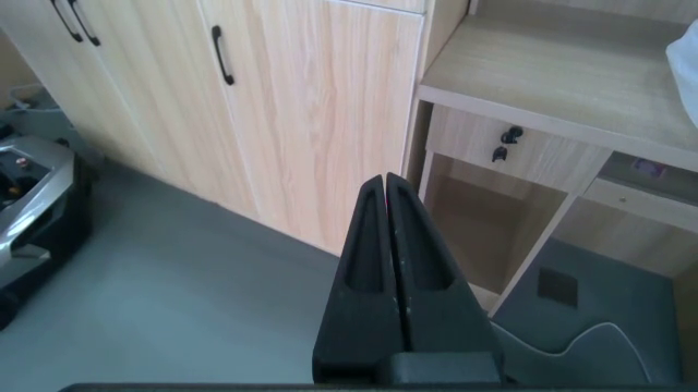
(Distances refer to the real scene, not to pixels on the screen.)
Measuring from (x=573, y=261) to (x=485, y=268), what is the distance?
1.110 feet

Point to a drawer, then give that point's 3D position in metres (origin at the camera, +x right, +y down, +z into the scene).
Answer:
(524, 147), at (0.276, -0.105, 0.588)

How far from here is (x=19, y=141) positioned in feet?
3.46

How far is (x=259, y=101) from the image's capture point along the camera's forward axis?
746 millimetres

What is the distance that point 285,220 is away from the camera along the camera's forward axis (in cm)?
102.7

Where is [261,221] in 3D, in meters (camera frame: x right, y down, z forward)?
(-0.268, 0.028, 1.089)

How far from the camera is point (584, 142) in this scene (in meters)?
0.53

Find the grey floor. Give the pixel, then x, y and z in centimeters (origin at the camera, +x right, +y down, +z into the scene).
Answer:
(196, 283), at (-43.7, 20.0, 103.8)

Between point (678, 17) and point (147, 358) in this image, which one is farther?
point (147, 358)

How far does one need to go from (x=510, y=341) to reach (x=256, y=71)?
893 millimetres

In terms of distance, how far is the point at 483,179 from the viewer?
109.8 centimetres

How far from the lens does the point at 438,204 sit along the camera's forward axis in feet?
3.56

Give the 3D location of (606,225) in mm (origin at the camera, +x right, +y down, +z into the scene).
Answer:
(722, 35, 1048)

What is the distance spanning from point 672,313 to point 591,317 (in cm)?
21.7

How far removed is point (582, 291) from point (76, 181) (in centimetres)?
146.0

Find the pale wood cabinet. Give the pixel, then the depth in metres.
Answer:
(316, 109), 0.698 metres

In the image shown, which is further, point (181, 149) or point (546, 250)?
point (546, 250)

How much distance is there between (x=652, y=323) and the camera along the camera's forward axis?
1.00 meters

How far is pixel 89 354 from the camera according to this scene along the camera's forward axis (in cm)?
92.5

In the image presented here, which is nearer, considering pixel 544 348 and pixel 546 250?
pixel 544 348
